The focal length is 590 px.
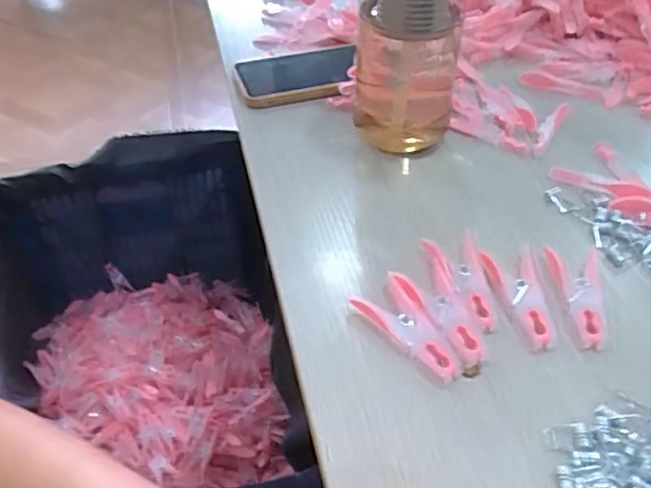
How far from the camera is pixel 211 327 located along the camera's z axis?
1.035 metres

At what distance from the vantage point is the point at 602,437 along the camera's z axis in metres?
0.302

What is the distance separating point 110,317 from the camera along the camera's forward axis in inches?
41.90

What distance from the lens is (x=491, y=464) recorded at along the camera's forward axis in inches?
11.86

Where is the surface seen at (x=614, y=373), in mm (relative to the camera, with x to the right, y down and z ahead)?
(166, 74, 333)

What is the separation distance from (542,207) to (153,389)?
0.671 m

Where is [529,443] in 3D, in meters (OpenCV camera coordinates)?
(0.107, 0.105, 0.306)

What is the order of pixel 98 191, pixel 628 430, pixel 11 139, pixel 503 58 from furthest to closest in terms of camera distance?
pixel 11 139 → pixel 98 191 → pixel 503 58 → pixel 628 430

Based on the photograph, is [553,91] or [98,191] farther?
[98,191]

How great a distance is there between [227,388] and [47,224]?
18.46 inches

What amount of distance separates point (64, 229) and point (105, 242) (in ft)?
0.262

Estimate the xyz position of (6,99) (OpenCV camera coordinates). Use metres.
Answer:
(-1.020, -0.461, 1.927)

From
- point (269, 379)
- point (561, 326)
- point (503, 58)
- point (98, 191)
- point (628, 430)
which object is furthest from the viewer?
point (98, 191)

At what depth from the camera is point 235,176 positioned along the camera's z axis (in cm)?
113.1

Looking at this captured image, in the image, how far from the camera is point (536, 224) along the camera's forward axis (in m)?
0.427

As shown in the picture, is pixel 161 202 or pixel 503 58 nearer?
pixel 503 58

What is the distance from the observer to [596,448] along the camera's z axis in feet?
0.978

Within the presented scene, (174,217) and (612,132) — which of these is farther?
(174,217)

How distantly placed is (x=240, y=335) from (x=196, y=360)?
115mm

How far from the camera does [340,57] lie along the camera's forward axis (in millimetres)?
588

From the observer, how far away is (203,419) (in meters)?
0.870

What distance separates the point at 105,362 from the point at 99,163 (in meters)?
0.350

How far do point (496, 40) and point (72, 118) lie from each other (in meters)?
1.545
